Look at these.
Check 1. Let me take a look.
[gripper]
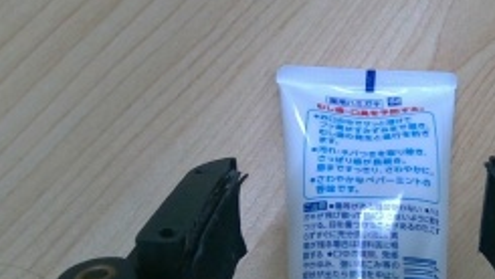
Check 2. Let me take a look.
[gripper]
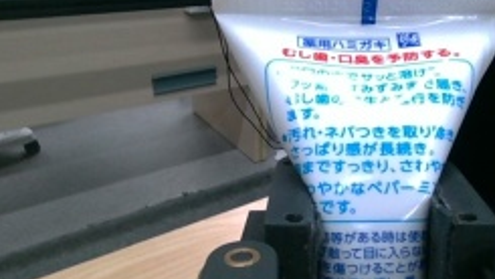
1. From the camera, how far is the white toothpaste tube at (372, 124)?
~0.082 m
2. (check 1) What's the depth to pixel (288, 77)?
~0.152 m
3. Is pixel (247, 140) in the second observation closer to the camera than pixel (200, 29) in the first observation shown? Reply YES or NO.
NO
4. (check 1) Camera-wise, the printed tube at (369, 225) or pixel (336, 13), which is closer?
the printed tube at (369, 225)
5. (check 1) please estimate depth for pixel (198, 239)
~0.076 m
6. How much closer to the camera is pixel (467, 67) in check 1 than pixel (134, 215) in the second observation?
1.224 m
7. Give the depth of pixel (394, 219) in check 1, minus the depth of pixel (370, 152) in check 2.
0.036 m
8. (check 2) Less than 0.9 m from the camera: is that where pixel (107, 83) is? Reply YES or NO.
NO
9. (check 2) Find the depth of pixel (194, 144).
~1.762 m
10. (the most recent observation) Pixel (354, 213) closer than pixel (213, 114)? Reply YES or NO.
YES
